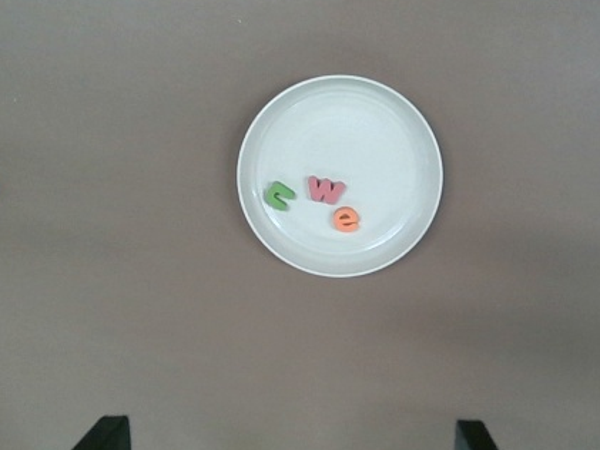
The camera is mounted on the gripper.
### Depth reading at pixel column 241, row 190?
21.4 inches

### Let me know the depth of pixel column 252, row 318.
23.8 inches

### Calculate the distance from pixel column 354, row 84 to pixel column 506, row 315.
11.5 inches

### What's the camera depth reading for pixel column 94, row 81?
21.7 inches

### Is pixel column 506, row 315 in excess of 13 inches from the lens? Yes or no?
yes

